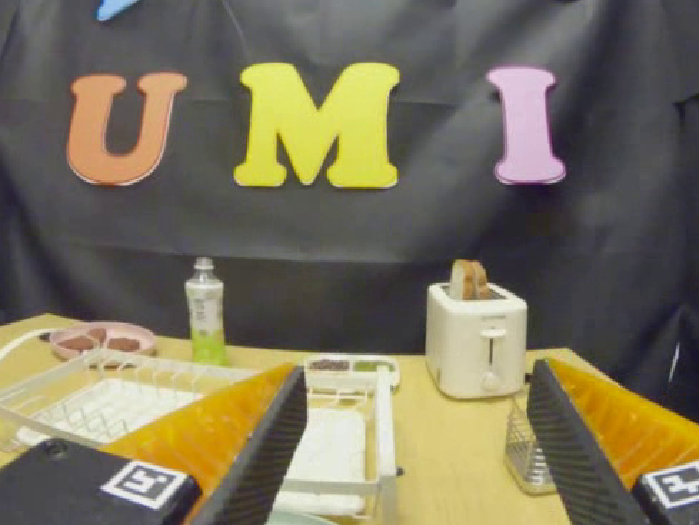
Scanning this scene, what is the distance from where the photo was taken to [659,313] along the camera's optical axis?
92.6 centimetres

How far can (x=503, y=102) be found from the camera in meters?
0.920

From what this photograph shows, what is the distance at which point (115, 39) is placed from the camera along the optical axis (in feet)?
2.957

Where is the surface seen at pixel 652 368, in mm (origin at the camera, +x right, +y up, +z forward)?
(739, -346, 957)

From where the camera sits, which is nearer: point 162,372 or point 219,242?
point 162,372

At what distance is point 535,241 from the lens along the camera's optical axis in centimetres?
96.4

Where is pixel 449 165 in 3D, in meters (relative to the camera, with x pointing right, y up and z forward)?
(0.210, 0.234, 0.938)

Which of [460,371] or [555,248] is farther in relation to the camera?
[555,248]

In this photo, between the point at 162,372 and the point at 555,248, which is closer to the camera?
the point at 162,372

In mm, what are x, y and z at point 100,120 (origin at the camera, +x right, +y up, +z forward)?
(-602, 343, 921)

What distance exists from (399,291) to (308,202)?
0.928 ft

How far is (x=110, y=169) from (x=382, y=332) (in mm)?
731

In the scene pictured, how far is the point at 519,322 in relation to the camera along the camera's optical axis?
61.4cm

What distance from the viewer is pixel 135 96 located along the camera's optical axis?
91.9 centimetres

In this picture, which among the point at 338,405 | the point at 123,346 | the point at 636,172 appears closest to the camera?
the point at 338,405

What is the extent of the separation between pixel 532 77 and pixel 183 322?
100.8cm

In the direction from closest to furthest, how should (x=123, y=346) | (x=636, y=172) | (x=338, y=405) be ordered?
(x=338, y=405)
(x=123, y=346)
(x=636, y=172)

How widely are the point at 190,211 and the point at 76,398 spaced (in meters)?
0.561

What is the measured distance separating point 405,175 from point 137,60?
2.335 feet

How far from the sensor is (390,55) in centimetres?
92.2

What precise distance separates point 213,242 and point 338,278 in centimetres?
27.6

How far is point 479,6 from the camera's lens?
2.977ft

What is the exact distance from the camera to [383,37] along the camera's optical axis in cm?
91.7
